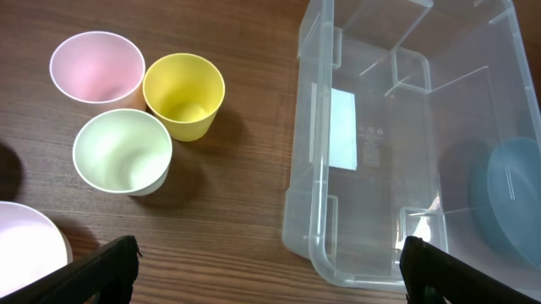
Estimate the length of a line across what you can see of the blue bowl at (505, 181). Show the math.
True size ≈ 13.6 cm
Edge pixels: (505, 141), (505, 255)
Size in pixels = 255 − 141 = 114 px
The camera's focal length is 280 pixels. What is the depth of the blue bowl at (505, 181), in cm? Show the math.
Depth = focal length × true size / size in pixels = 280 × 13.6 / 114 = 33.4 cm
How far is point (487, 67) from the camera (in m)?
0.373
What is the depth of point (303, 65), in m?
0.386
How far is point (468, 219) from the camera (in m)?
0.367
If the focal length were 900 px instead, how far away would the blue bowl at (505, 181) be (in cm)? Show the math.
Depth = focal length × true size / size in pixels = 900 × 13.6 / 114 = 107.4 cm
